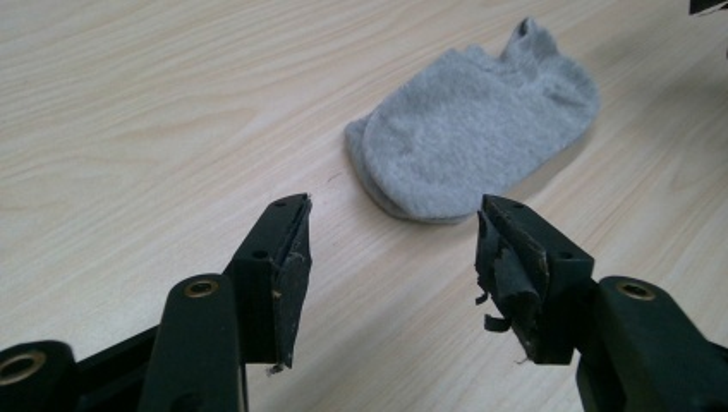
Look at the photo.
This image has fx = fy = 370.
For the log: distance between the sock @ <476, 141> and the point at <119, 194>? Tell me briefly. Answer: Roughly 17.0 centimeters.
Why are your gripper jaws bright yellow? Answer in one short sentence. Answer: My gripper jaws are black, not yellow.
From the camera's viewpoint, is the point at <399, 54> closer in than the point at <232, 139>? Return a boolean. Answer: false
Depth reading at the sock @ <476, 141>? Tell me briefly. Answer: Looks like 19.1 centimeters.
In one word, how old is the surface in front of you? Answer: Unknown
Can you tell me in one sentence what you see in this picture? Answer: I see grey fabric that looks like a sock or a folded pair of socks, lying on a pale surface with a wood-grain pattern beyond my two gripper jaws.
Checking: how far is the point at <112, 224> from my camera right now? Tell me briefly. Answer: Estimated at 15.6 centimeters.
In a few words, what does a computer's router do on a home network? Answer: Directs data between devices and the internet
